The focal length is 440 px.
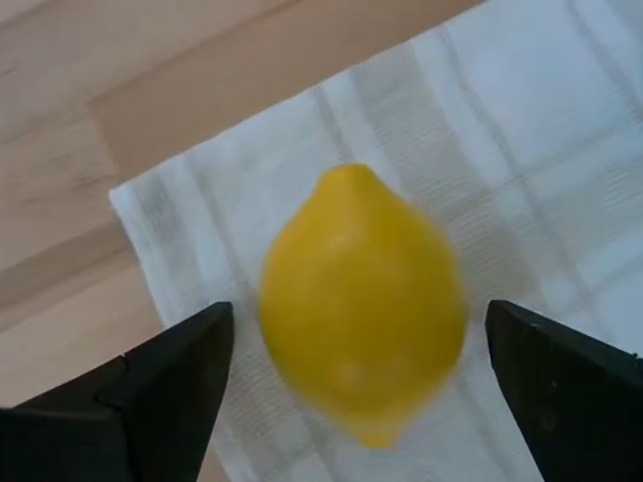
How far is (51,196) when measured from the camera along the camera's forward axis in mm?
112

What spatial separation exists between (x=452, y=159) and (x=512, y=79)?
29 mm

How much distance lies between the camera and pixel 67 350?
0.109m

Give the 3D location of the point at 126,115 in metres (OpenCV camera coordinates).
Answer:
(-0.052, -0.034, 0.114)

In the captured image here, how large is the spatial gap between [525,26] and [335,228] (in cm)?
9.3

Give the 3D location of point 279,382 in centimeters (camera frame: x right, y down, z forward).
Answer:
(-1.1, 3.6, 11.0)

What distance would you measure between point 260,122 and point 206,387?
6.9 centimetres

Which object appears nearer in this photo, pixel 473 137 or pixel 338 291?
pixel 338 291

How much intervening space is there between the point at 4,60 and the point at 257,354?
0.340 feet

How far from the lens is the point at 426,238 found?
0.083 m

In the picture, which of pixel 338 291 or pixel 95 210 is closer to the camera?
pixel 338 291

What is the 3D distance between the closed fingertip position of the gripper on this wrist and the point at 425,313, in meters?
0.033

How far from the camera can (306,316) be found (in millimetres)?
78

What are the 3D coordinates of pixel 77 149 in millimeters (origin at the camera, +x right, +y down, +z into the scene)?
(-65, -24, 113)

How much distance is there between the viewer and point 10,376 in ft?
0.352

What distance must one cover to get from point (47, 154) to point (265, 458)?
9.8 cm

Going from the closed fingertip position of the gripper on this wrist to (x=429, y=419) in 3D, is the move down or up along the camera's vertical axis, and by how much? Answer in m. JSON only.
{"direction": "down", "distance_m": 0.026}

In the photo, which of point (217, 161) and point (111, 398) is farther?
point (217, 161)

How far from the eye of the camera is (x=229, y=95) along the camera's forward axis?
0.383ft

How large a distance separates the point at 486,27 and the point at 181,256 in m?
0.105

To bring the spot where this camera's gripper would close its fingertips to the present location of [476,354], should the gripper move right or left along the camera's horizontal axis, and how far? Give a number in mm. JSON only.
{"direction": "right", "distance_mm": 27}

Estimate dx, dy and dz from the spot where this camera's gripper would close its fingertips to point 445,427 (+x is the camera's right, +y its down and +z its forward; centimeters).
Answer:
(2.5, 2.8, 0.3)

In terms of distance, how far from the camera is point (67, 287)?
0.110 meters

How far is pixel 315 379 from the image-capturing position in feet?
0.264

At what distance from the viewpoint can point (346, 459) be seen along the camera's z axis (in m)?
0.109
